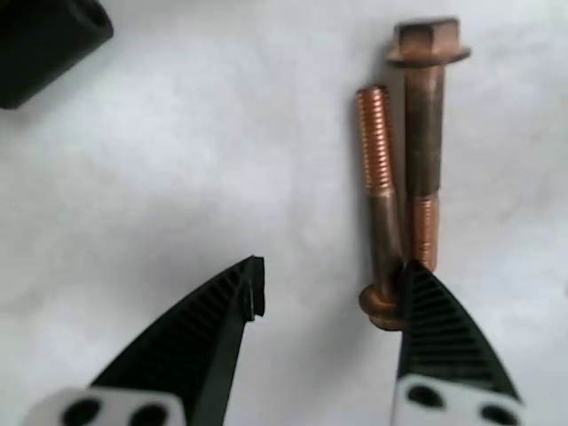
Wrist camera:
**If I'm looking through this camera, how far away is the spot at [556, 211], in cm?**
Roughly 13.5 cm from the viewpoint.

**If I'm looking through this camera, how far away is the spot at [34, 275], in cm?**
Roughly 14.7 cm from the viewpoint.

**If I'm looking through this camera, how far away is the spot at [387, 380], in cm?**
Roughly 16.2 cm from the viewpoint.

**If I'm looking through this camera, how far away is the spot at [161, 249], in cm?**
Roughly 14.3 cm from the viewpoint.

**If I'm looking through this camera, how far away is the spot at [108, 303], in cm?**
Roughly 15.1 cm from the viewpoint.

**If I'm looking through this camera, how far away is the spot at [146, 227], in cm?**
Roughly 14.0 cm from the viewpoint.

